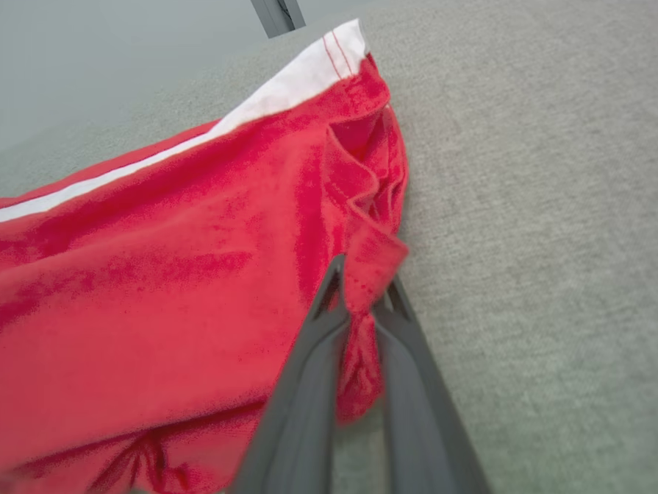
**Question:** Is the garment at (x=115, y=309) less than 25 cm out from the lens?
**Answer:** yes

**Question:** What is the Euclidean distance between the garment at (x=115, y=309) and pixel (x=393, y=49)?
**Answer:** 19.1 cm

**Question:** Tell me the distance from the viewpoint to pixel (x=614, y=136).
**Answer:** 11.7 cm

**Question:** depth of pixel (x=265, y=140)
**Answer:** 16.4 cm

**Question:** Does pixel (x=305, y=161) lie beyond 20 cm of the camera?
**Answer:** no

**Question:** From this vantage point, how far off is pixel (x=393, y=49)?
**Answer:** 20.5 cm

